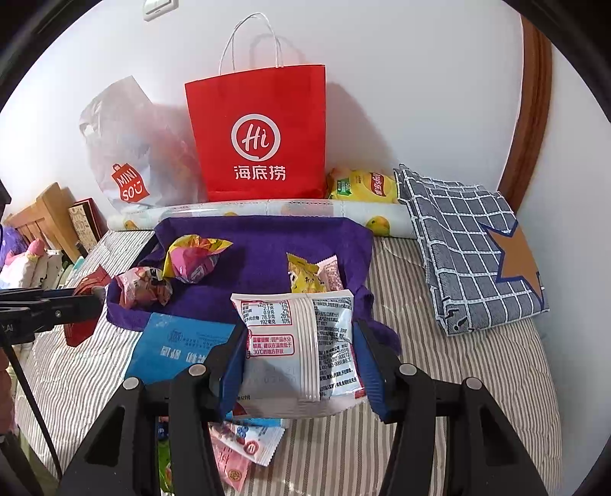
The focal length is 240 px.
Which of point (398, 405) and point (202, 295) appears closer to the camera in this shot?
point (398, 405)

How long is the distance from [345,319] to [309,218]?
27.3 centimetres

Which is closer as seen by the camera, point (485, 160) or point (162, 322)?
point (162, 322)

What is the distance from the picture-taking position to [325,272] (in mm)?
289

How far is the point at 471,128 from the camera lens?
0.34m

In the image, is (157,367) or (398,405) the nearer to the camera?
(398,405)

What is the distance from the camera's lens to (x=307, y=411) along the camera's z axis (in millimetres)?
93

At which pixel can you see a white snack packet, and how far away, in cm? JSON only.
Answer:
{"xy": [301, 343], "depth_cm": 10.3}

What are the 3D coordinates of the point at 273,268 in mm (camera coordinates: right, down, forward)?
(-40, 4, 331)

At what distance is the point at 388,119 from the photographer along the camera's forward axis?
37.6 centimetres

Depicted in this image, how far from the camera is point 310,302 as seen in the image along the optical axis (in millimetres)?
114

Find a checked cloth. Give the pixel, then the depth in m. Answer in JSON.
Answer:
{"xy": [470, 248], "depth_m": 0.306}

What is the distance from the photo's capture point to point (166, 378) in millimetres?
161

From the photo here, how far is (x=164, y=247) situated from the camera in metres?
0.35

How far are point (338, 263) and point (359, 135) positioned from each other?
28.2cm

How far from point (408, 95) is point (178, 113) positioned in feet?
1.57

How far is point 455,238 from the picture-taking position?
317 millimetres

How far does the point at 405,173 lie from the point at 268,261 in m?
0.27

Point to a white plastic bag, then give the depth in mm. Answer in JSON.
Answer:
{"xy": [125, 157], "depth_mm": 314}

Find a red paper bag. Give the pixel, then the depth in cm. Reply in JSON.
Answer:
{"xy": [259, 134], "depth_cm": 32.7}

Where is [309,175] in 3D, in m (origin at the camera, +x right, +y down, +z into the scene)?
(0.013, -0.150, 0.372)
